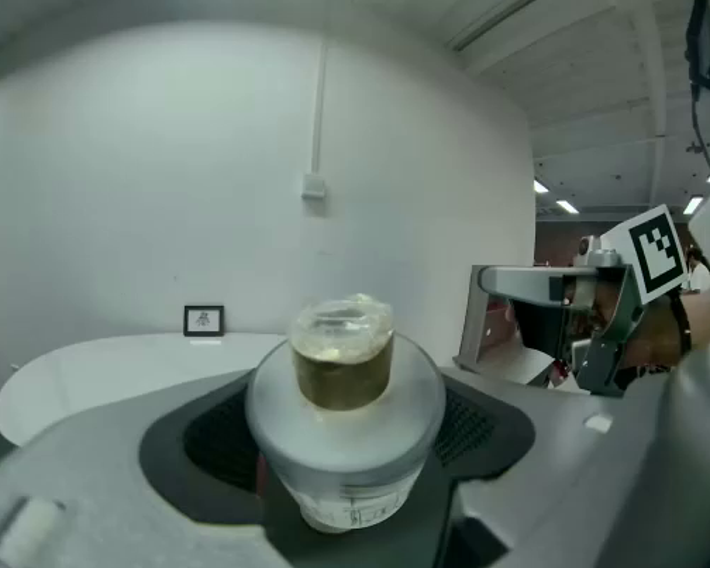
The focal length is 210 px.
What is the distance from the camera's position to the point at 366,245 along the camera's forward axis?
94.7cm

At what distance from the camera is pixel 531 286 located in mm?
152

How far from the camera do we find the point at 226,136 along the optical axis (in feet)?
2.072

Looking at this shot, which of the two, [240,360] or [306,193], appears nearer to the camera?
[240,360]

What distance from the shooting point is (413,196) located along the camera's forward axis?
3.308 feet

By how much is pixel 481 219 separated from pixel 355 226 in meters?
0.909

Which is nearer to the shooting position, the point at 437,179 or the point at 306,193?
the point at 306,193

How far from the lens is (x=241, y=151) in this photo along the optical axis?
0.671 m

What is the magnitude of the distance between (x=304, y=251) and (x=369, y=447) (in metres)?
0.820

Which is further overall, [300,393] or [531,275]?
[531,275]

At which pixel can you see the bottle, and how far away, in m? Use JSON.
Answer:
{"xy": [343, 403], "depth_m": 0.079}

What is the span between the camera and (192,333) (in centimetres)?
67.3

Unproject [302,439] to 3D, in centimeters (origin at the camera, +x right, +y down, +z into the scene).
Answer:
(-2.0, 6.2, 7.4)

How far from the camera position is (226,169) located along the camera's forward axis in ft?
2.173

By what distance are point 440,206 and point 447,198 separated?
0.267ft

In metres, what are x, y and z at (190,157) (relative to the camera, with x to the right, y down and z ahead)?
(-0.622, -0.474, 0.596)

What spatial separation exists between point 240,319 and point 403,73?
1.525m

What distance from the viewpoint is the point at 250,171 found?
0.700m
